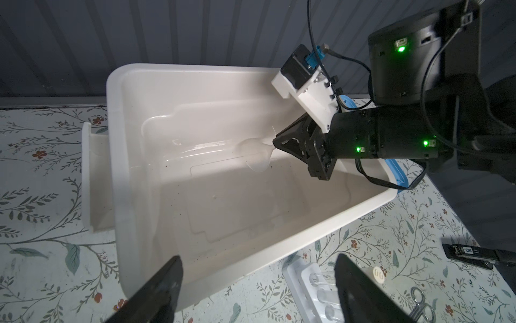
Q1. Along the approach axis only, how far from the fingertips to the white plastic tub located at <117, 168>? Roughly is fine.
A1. 7 cm

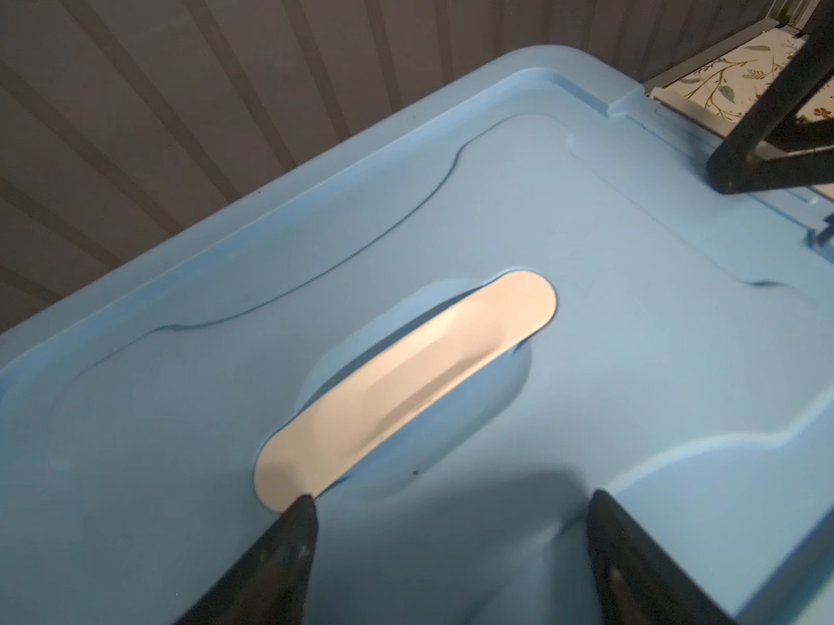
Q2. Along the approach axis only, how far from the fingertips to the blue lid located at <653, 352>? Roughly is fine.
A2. 3 cm

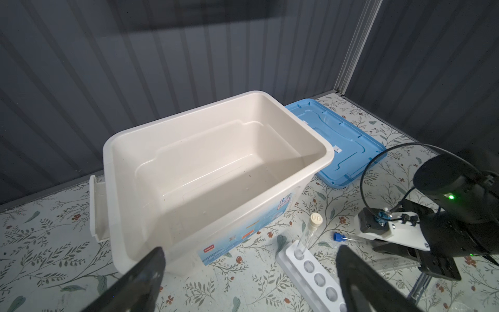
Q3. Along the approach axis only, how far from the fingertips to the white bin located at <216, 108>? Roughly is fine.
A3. 31 cm

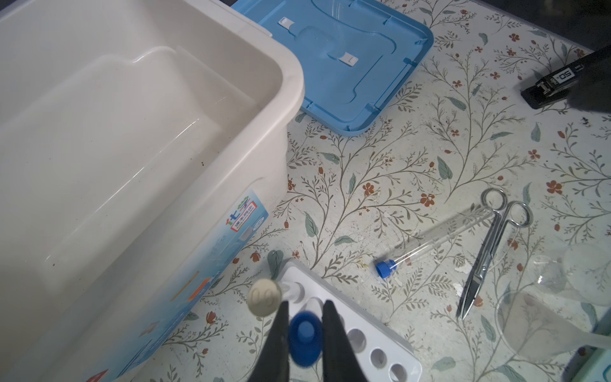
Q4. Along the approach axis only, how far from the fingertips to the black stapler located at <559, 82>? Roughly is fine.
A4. 25 cm

